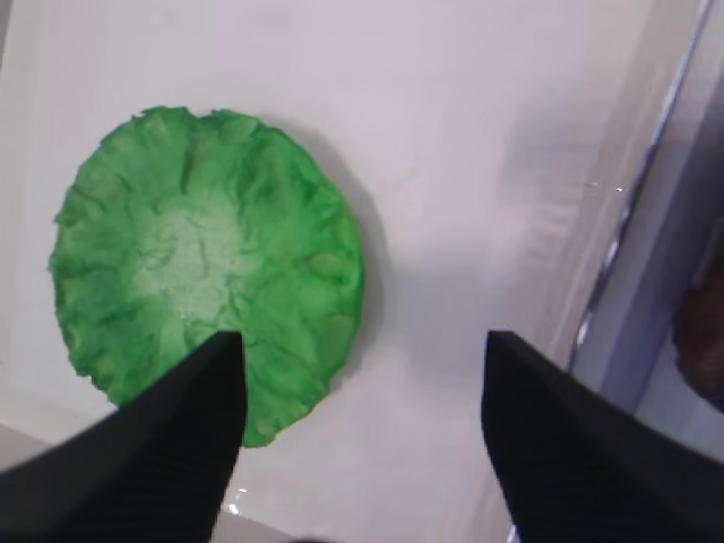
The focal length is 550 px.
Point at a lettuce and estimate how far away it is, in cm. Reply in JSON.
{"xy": [210, 267], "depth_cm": 19.4}
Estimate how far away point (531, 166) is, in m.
0.190
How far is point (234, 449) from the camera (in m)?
0.114
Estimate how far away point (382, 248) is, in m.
0.205
